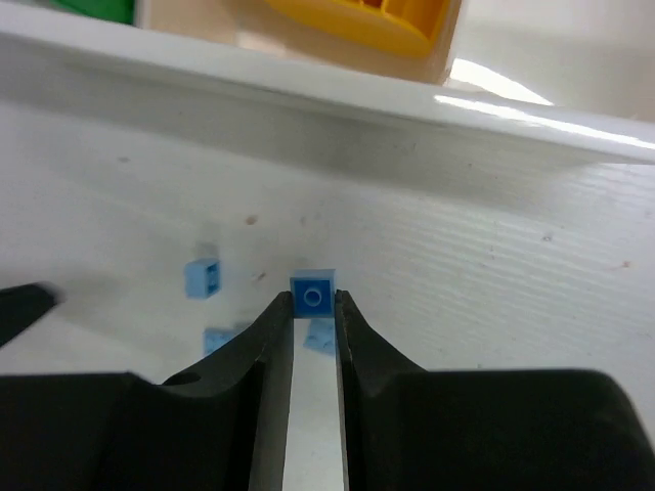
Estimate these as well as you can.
- how far is it the surface at column 338, row 75 to the surface at column 563, row 250
- 5.3 in
- What's the as-the-crow-flies distance from the surface at column 260, row 289 to the surface at column 580, row 74?
- 6.3 in
- Please report the distance between the lens and the surface at column 413, row 356.
- 7.3 in
- Which is nearest the camera out of the surface at column 580, row 74 and the surface at column 260, row 289?
- the surface at column 580, row 74
- Between the surface at column 566, row 473 and the surface at column 338, row 75, which is at greater depth?
- the surface at column 338, row 75
- For this image, determine the depth of the surface at column 563, row 250.
- 6.6 in
